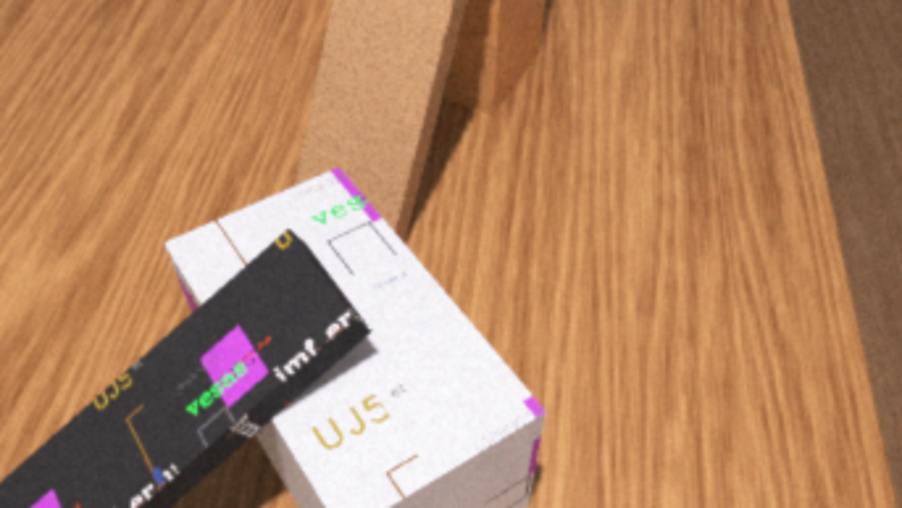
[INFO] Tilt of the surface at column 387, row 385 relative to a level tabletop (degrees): 0
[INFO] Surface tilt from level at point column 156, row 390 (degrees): 25
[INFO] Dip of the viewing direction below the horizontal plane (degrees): 49
